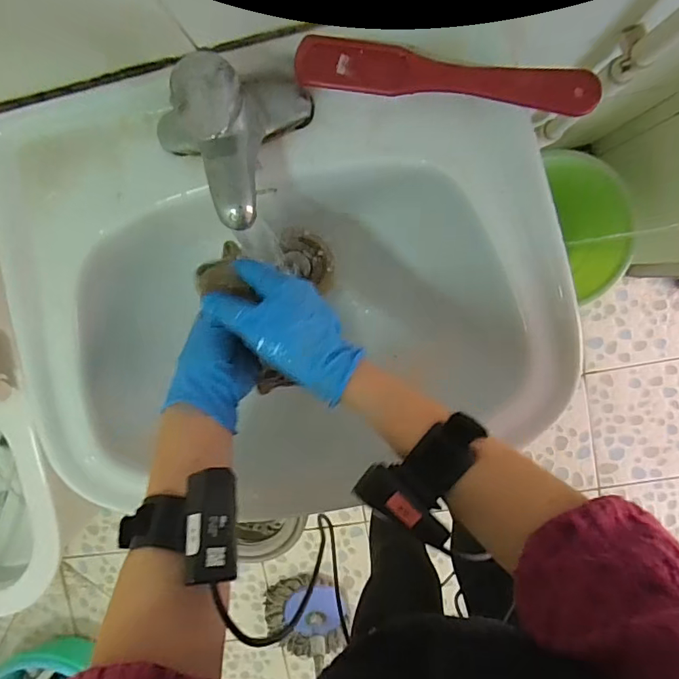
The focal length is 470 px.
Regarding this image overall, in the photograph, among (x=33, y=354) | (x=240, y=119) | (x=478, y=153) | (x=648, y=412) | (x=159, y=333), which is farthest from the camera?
(x=648, y=412)

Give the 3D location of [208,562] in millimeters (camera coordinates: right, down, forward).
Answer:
(-83, 140, 298)

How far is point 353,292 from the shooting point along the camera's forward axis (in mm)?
513

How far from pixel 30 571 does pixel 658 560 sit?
3.331 ft

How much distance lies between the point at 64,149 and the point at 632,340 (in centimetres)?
115.3

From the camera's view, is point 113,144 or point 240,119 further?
point 113,144

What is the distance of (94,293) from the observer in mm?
427

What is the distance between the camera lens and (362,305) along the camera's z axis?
51.2 centimetres

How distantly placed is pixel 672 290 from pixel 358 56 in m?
1.020

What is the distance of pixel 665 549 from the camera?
0.843ft

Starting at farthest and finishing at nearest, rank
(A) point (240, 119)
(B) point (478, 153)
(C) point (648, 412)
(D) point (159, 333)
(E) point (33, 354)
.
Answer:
(C) point (648, 412) > (D) point (159, 333) > (E) point (33, 354) > (B) point (478, 153) > (A) point (240, 119)

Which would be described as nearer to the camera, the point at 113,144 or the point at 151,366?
the point at 113,144

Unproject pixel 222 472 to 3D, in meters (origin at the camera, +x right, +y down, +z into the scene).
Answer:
(-0.079, 0.089, 0.320)

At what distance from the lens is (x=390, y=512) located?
1.092ft

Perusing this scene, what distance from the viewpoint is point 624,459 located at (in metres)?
1.134

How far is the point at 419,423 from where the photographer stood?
1.107ft

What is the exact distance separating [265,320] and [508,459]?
0.196m

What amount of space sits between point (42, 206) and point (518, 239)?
404mm

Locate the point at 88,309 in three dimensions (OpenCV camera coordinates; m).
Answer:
(-0.227, -0.027, 0.430)

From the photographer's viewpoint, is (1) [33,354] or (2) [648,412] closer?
(1) [33,354]

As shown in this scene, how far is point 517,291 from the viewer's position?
394 mm

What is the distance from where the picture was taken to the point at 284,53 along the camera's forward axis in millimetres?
365

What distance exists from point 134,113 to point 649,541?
477 millimetres
